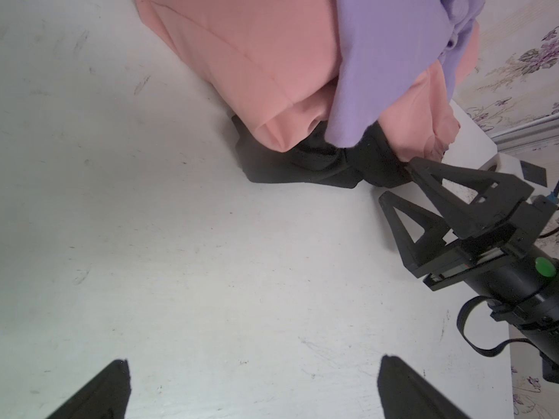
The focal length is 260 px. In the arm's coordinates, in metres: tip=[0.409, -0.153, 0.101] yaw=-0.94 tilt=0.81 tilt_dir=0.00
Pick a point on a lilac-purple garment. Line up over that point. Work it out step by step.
Lilac-purple garment: pixel (395, 34)
Where the gripper would land: (180, 327)
Offset right in the picture ≈ 0.097 m
Offset up in the picture ≈ 0.172 m
Picture right, in the arm's axes = (cos(yaw), sin(yaw)) = (cos(-0.94), sin(-0.94)) = (0.590, -0.808)
Picture up, in the arm's axes = (-sin(yaw), cos(yaw)) = (0.808, 0.590)
Move = offset right * picture right + offset up * picture up = 0.097 * (0.590, -0.808) + 0.172 * (0.808, 0.590) = (0.196, 0.023) m
New position = tip + move = (0.409, -0.153) + (0.196, 0.023) = (0.605, -0.130) m
Distance to move = sqrt(0.196^2 + 0.023^2) = 0.197 m
Lined up before the move (within 0.02 m)? 0.197 >= 0.02, so no
